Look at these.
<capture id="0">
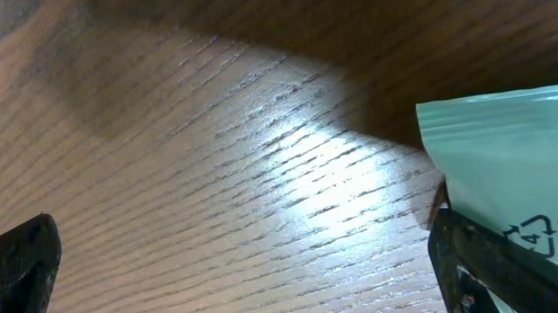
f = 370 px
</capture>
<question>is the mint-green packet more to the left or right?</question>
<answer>right</answer>
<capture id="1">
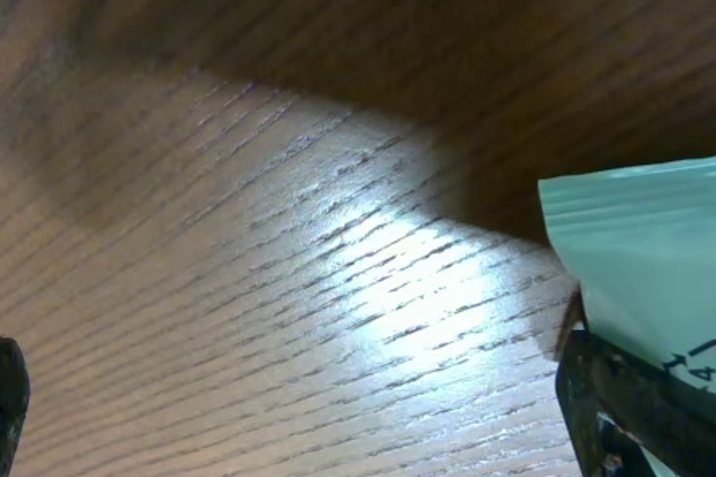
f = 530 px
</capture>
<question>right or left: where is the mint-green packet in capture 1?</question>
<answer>right</answer>
